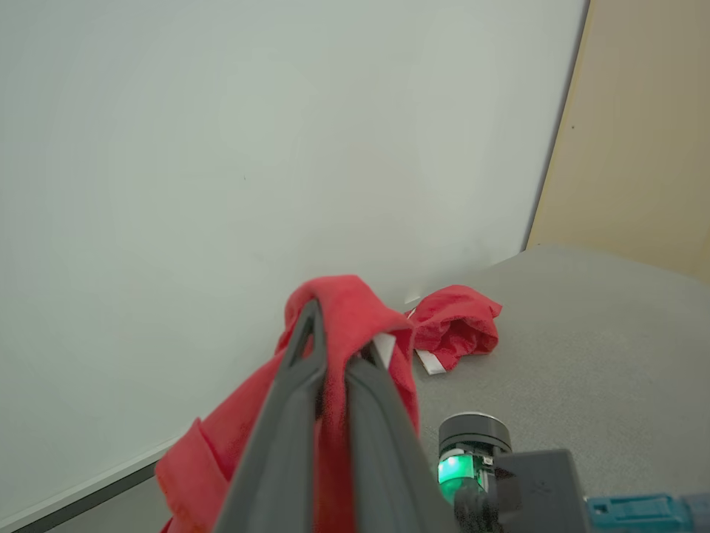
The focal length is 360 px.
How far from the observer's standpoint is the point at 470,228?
53.59 inches

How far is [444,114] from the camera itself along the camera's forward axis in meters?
1.045

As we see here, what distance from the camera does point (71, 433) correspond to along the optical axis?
1.869ft

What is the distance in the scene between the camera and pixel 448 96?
3.392 ft

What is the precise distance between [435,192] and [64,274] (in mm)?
964

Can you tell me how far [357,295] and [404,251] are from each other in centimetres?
101.9

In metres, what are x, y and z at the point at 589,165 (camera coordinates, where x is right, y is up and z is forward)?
(0.863, 0.372, 1.407)

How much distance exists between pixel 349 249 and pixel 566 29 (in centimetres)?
125.0

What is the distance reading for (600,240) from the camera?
141.3 centimetres

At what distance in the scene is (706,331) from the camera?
2.296 ft

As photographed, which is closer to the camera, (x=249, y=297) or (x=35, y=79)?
(x=35, y=79)

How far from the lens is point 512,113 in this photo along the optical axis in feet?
4.298

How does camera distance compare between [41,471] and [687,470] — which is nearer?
[687,470]

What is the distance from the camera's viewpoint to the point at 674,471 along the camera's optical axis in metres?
0.445

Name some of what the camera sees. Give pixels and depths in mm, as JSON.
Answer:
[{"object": "grey seat", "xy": [587, 348], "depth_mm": 640}]

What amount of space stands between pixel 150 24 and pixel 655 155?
4.976ft

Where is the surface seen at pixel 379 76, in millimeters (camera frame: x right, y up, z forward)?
(52, 429, 835)

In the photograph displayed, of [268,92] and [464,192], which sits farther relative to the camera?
[464,192]
